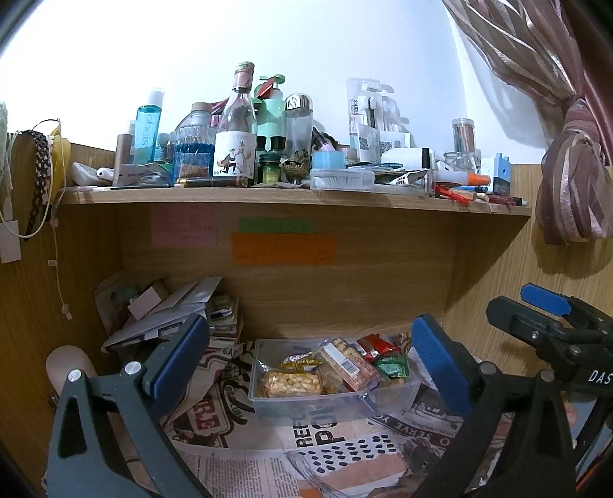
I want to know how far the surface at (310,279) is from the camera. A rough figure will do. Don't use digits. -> forty-nine centimetres
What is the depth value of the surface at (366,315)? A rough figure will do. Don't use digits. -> fifty-three centimetres
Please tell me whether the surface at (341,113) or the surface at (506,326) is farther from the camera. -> the surface at (341,113)
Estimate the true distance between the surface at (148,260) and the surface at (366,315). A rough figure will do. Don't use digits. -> forty-nine centimetres
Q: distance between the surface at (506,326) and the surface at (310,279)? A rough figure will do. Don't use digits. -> forty-one centimetres
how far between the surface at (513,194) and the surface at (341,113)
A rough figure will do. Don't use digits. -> thirty-eight centimetres
